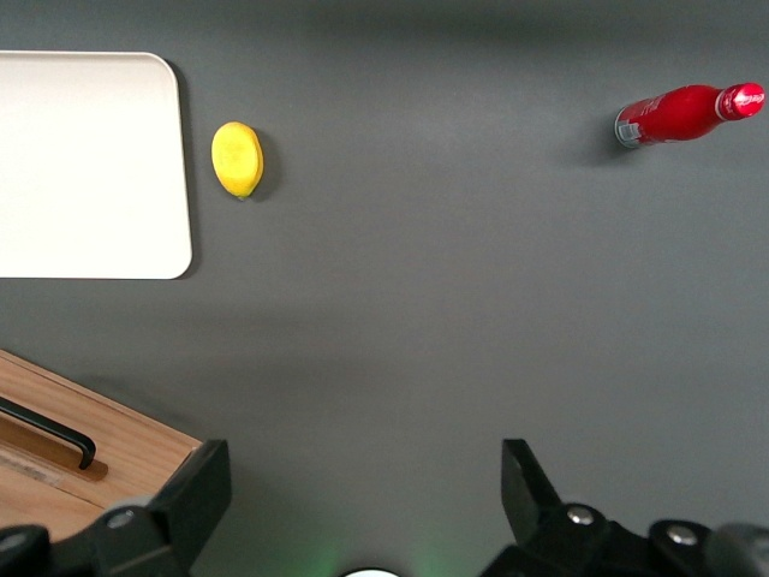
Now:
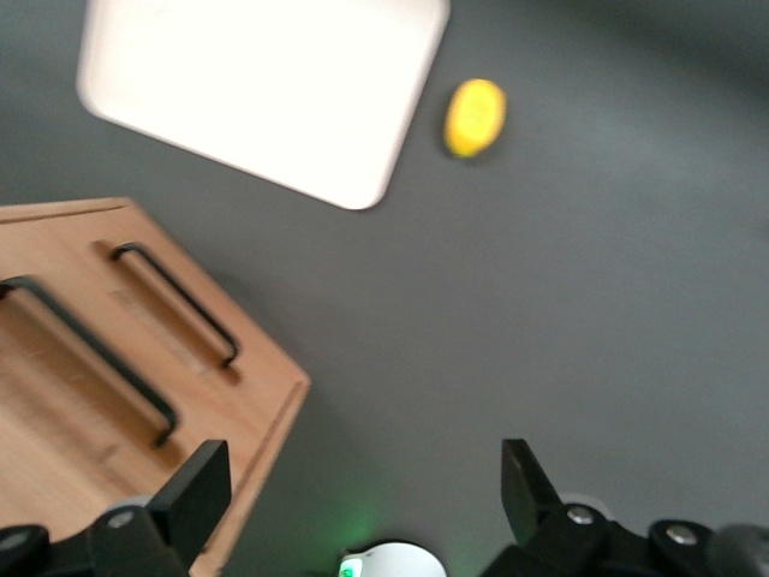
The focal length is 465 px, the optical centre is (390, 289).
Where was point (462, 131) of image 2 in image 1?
[227, 175]
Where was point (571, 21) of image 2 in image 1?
[290, 41]
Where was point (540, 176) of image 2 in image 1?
[326, 185]
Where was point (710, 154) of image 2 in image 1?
[470, 108]
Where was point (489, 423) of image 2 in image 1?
[387, 427]
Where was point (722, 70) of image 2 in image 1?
[443, 32]
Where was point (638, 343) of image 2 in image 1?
[489, 302]
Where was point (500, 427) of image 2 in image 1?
[399, 427]
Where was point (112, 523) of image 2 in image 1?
on the gripper
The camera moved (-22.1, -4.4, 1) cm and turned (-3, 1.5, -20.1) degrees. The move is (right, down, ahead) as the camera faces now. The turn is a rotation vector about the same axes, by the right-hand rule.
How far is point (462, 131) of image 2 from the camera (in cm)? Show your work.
In image 1: (227, 175)
Lens distortion: small
Without the rotation = (227, 175) rotated by (3, -1.5, 20.1) degrees = (265, 95)
Parallax in x = 265 - 462 = -197 px
Pixels from centre = 265 - 390 = -125 px
Depth = (focal length * move right - pixels from centre * move ahead) / parallax = (465 * (-22.1) - (-125) * 1) / (-197) = (-10276.5 - (-125)) / (-197) = -10151.5 / (-197) = 51.5 cm
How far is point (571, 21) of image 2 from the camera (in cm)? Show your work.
In image 1: (290, 41)
Lens distortion: small
Without the rotation = (290, 41) rotated by (3, -1.5, 20.1) degrees = (373, -14)
Parallax in x = 373 - 571 = -198 px
Pixels from centre = 373 - 390 = -17 px
Depth = (focal length * move right - pixels from centre * move ahead) / parallax = (465 * (-22.1) - (-17) * 1) / (-198) = (-10276.5 - (-17)) / (-198) = -10259.5 / (-198) = 51.8 cm
